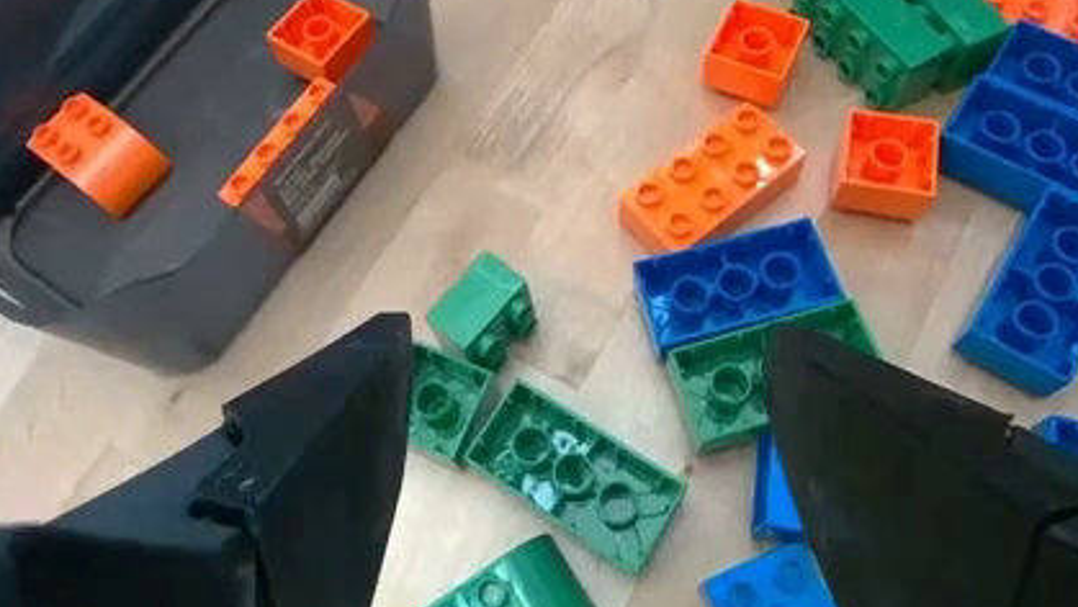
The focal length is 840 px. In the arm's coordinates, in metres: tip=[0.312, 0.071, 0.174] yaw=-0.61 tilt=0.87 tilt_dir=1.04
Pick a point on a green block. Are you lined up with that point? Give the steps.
Green block: pixel (883, 47)
Where the gripper would land if lowered vertically: (603, 564)
Error right in the image: about 0.116 m
Error up in the image: about 0.176 m
Image right, in the arm's axes = (cos(yaw), sin(yaw)) = (cos(-0.61), sin(-0.61)) = (0.820, -0.573)
Image up, in the arm's axes = (-sin(yaw), cos(yaw)) = (0.573, 0.820)
Move = error right * image right + error up * image up = 0.116 * (0.820, -0.573) + 0.176 * (0.573, 0.820) = (0.196, 0.078) m
Goal = tip + move = (0.312, 0.071) + (0.196, 0.078) = (0.508, 0.149) m
Distance to move = sqrt(0.196^2 + 0.078^2) = 0.211 m
Lined up (within 0.02 m)? 0.211 >= 0.02, so no
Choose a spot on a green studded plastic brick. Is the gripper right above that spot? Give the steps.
Green studded plastic brick: pixel (477, 317)
Where the gripper would land if lowered vertically: (603, 564)
Error right in the image: about -0.038 m
Error up in the image: about 0.076 m
Image right, in the arm's axes = (cos(yaw), sin(yaw)) = (cos(-0.61), sin(-0.61)) = (0.820, -0.573)
Image up, in the arm's axes = (-sin(yaw), cos(yaw)) = (0.573, 0.820)
Move = error right * image right + error up * image up = -0.038 * (0.820, -0.573) + 0.076 * (0.573, 0.820) = (0.012, 0.084) m
Goal = tip + move = (0.312, 0.071) + (0.012, 0.084) = (0.324, 0.155) m
Distance to move = sqrt(0.012^2 + 0.084^2) = 0.085 m
Lined up (within 0.02 m)? 0.085 >= 0.02, so no
